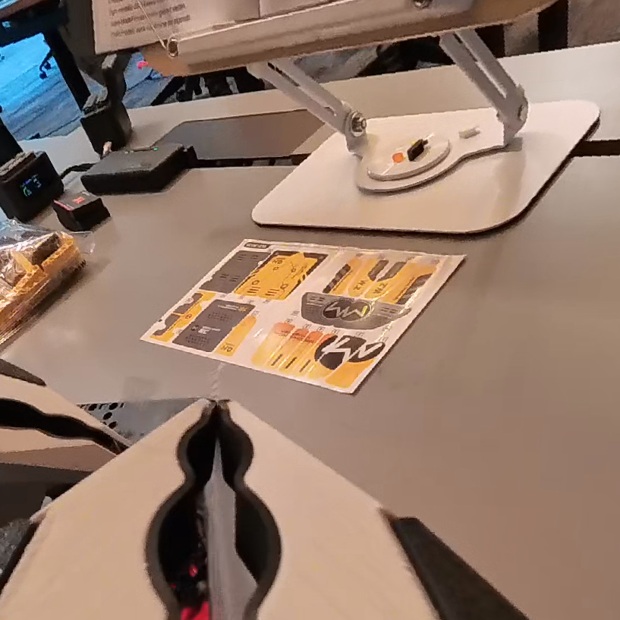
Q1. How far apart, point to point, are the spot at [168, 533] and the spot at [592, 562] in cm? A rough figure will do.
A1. 20

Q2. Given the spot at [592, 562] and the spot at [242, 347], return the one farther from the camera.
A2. spot at [242, 347]

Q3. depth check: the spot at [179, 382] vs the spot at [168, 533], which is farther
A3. spot at [179, 382]

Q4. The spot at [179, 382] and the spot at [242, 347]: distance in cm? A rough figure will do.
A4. 5

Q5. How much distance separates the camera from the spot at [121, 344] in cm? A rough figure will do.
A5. 46

